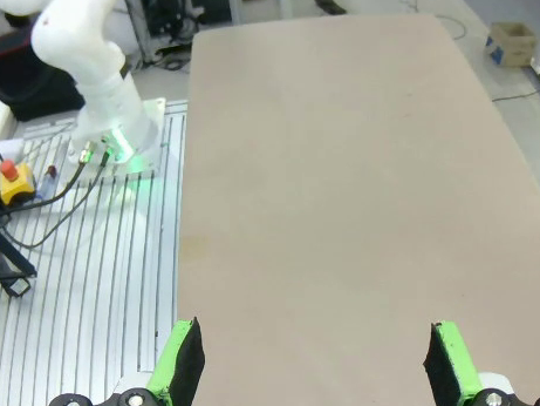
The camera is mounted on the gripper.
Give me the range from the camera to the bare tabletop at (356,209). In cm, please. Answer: 63.4 cm, roughly.
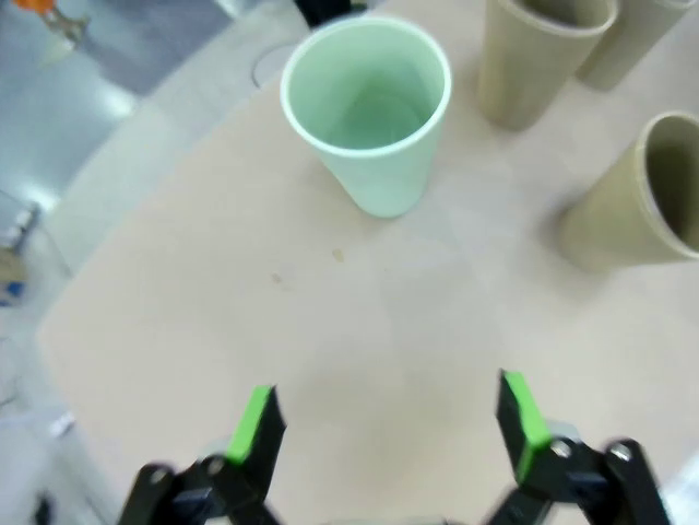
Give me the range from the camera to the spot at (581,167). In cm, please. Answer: 32.2 cm, roughly.
